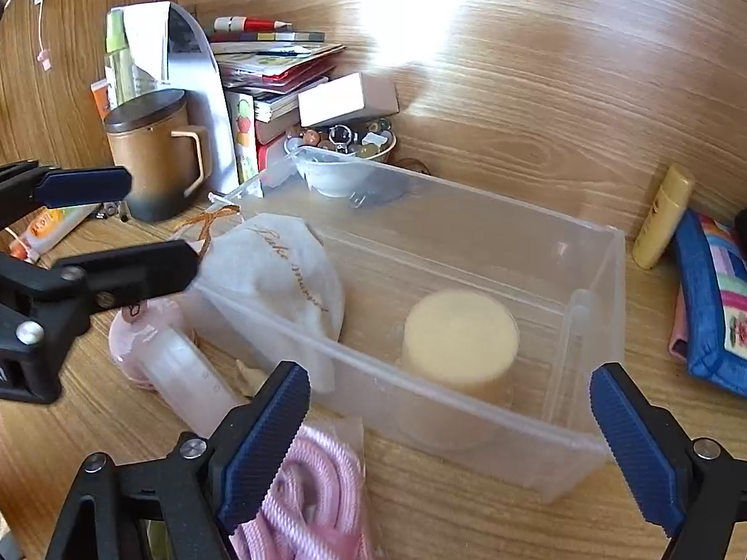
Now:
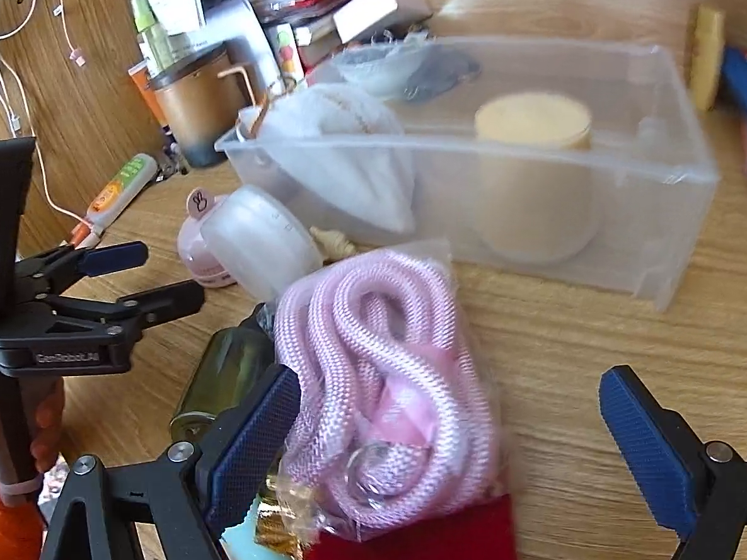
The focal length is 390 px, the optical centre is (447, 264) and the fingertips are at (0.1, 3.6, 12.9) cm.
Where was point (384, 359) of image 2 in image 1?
[296, 541]
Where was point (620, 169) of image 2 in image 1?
[528, 430]
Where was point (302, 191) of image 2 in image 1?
[234, 333]
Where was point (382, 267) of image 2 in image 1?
[301, 447]
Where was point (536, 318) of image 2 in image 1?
[433, 497]
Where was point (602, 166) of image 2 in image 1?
[512, 426]
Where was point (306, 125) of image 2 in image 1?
[242, 280]
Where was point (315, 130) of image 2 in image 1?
[251, 287]
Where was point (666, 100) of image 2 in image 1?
[606, 281]
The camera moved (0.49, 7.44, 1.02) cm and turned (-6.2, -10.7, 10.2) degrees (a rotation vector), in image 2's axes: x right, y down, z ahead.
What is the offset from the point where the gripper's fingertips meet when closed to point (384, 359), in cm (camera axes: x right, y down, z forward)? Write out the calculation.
Match in image 1: (296, 541)
Lens distortion: too large to triangulate
Depth ~ 13.0 cm
Right of the camera ~ -2.2 cm
Down from the camera ~ 3.3 cm
Offset = (right, down, depth) - fingertips = (-2.2, 3.3, 13.0) - (0.1, 3.6, 12.9) = (-2.3, -0.3, 0.1) cm
Would closing now pinch that exact spot? maybe
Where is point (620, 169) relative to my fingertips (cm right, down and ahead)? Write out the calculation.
Match in image 1: (528, 430)
Lens distortion: too large to triangulate
Depth ~ 12.6 cm
Right of the camera ~ 6.2 cm
Down from the camera ~ -3.4 cm
Offset = (right, down, depth) - fingertips = (6.2, -3.4, 12.6) - (0.1, 3.6, 12.9) = (6.1, -7.0, -0.3) cm
Would closing now pinch that exact spot? no
